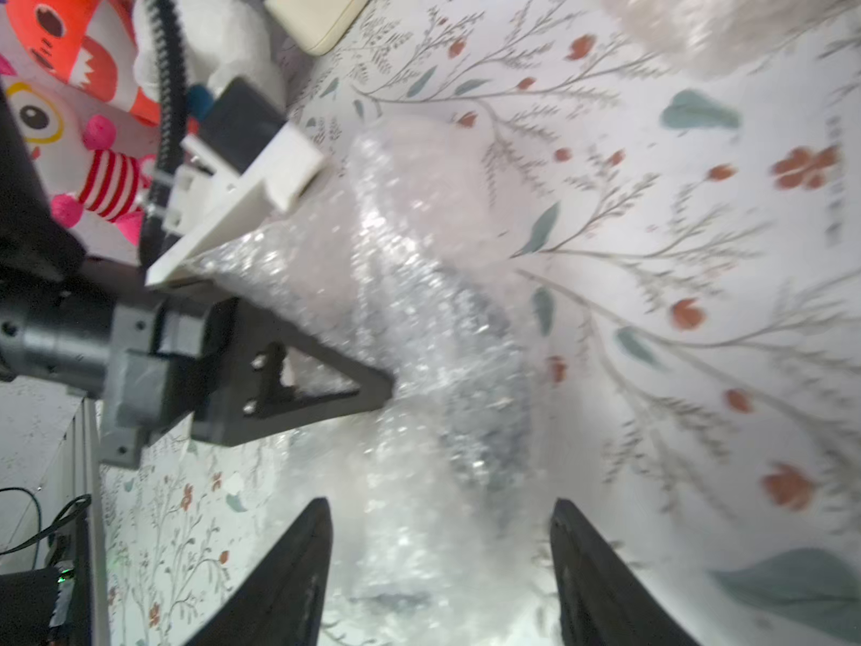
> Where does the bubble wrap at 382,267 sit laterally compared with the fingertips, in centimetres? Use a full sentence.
To line the gripper up with the bubble wrap at 382,267, it needs to move 2.8cm left.
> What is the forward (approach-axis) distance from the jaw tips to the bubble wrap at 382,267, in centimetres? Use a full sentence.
The along-axis distance from the fingertips to the bubble wrap at 382,267 works out to 9.2cm.
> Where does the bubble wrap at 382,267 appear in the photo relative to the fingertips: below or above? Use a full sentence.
The bubble wrap at 382,267 appears above the fingertips in the photo.
